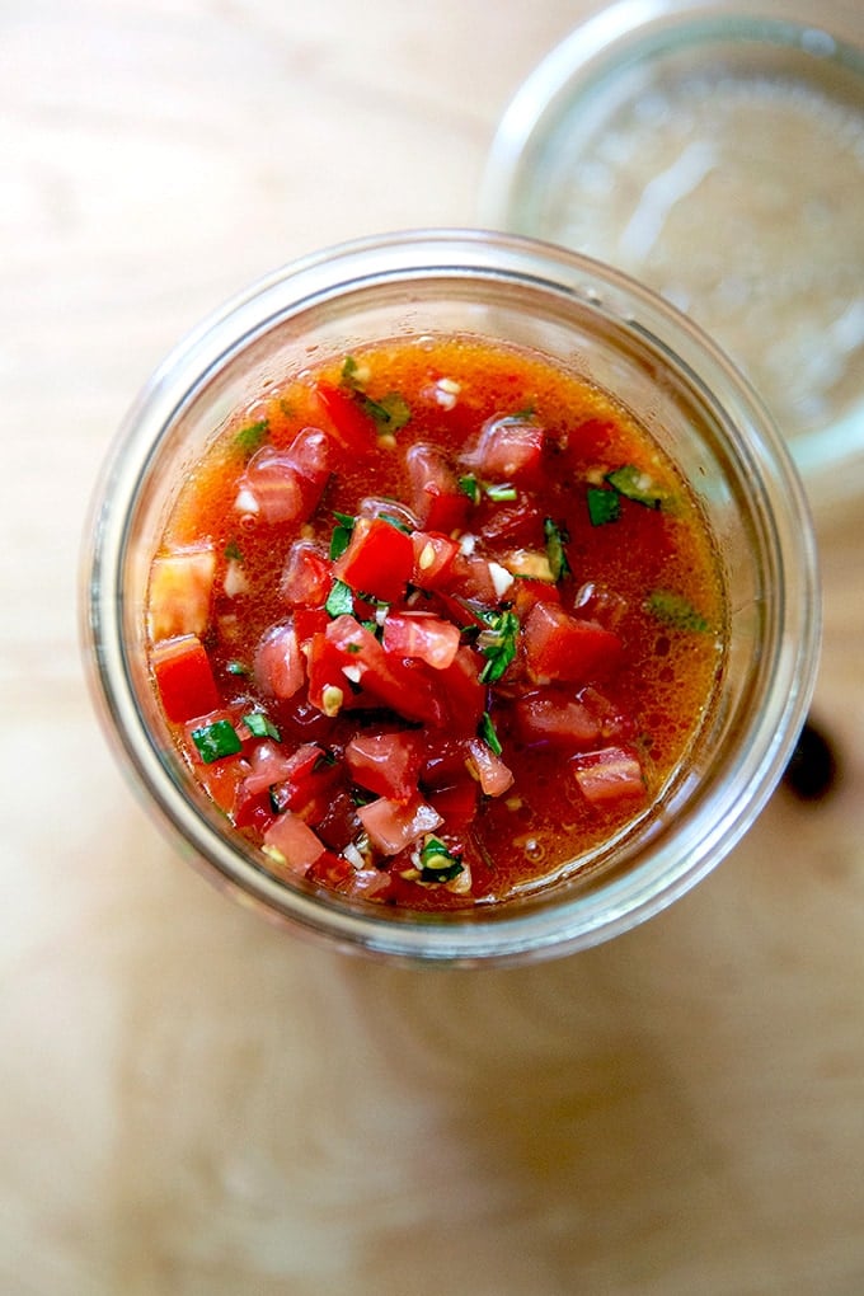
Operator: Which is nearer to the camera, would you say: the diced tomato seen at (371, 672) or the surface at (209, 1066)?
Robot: The nearer one is the diced tomato seen at (371, 672).
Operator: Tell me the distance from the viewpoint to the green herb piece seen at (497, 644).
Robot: 25.2 cm from the camera.
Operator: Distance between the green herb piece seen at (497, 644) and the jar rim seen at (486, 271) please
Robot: That's roughly 5.9 cm.
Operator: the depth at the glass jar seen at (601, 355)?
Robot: About 27.1 cm.
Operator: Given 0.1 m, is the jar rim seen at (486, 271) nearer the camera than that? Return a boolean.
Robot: false
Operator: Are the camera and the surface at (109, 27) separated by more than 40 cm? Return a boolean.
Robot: false
